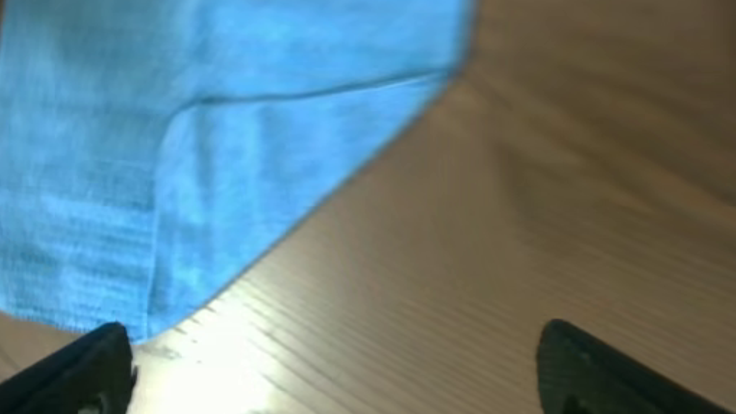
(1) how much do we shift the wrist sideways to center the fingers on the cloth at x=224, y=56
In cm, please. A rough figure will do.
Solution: To line the gripper up with the cloth at x=224, y=56, it needs to move 6 centimeters to the left.
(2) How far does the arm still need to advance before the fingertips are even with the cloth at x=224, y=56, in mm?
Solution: The along-axis distance from the fingertips to the cloth at x=224, y=56 works out to 209 millimeters.
